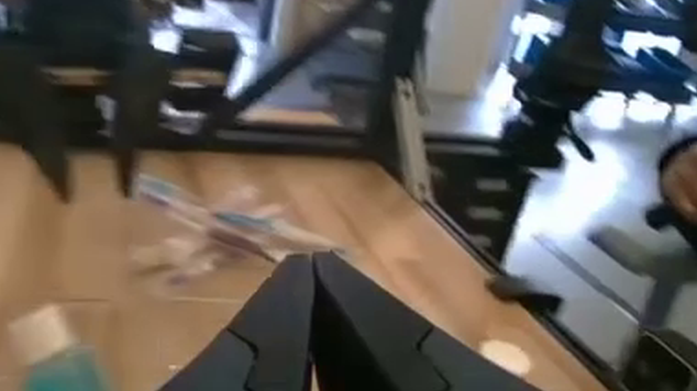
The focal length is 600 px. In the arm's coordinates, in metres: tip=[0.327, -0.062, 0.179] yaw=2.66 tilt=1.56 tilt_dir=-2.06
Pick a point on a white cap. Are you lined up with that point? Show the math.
White cap: at (43, 335)
Going straight down, the gripper lands: below the image
Error right in the image: about -0.121 m
Error up in the image: about 0.215 m
Image right, in the arm's axes = (cos(yaw), sin(yaw)) = (cos(2.66), sin(2.66)) = (-0.886, 0.463)
Image up, in the arm's axes = (-sin(yaw), cos(yaw)) = (-0.463, -0.886)
Move = error right * image right + error up * image up = -0.121 * (-0.886, 0.463) + 0.215 * (-0.463, -0.886) = (0.008, -0.247) m
New position = tip + move = (0.327, -0.062) + (0.008, -0.247) = (0.335, -0.309) m
Length of the move = sqrt(0.008^2 + (-0.247)^2) = 0.247 m
Lined up (within 0.02 m)? 0.247 >= 0.02, so no
